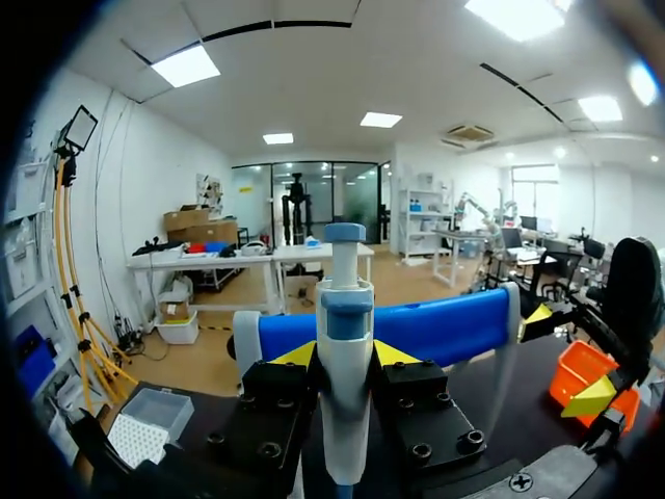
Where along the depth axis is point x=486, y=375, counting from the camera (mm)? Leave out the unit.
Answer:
381
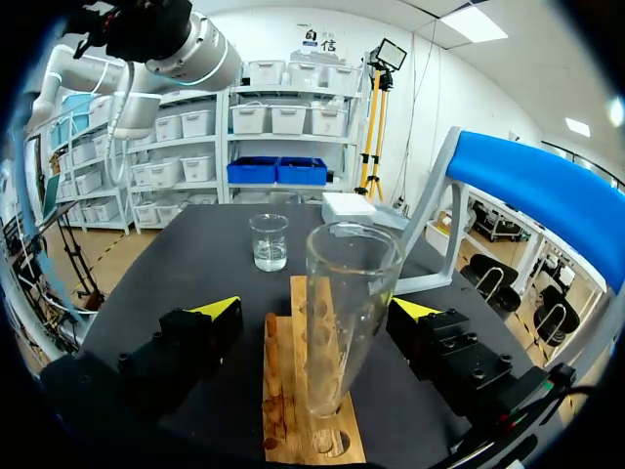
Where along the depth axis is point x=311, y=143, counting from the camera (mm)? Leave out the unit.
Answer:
2085
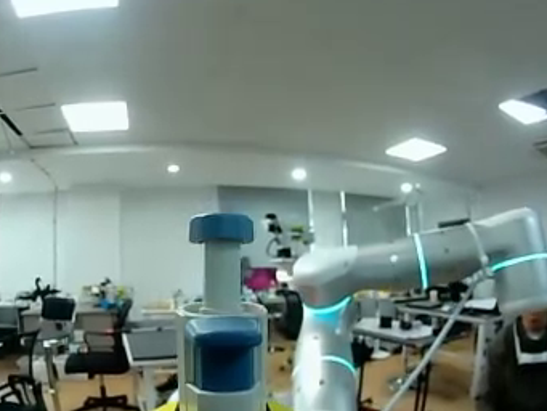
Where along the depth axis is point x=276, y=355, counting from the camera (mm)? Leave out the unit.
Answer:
4147
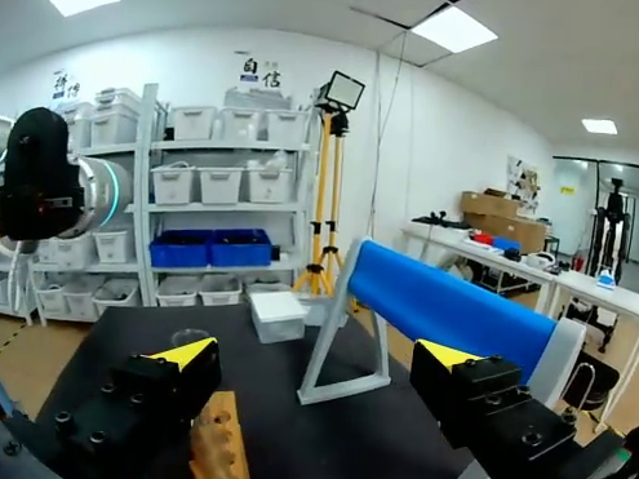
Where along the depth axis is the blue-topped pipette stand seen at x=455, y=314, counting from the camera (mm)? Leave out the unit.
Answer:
194
